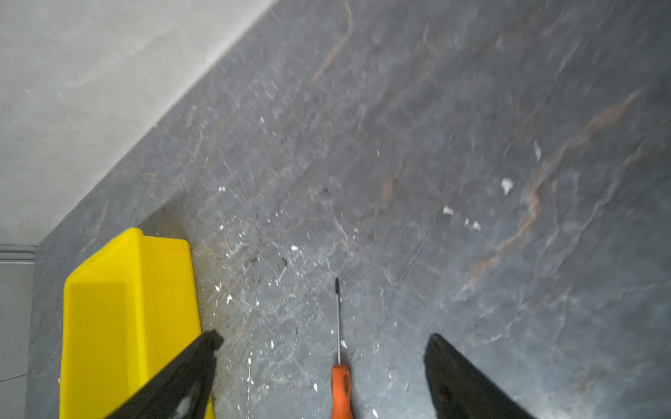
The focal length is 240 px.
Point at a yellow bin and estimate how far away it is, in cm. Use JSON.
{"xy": [113, 361], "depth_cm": 33.7}
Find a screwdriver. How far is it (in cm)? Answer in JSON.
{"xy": [341, 381], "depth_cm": 21.1}
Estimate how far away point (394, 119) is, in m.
0.251
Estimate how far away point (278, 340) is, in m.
0.259
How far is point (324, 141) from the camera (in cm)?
28.3
